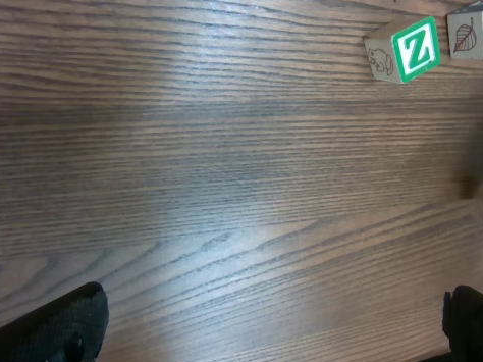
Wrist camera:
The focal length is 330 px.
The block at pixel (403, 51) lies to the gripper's right.
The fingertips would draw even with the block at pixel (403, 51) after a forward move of 0.14m.
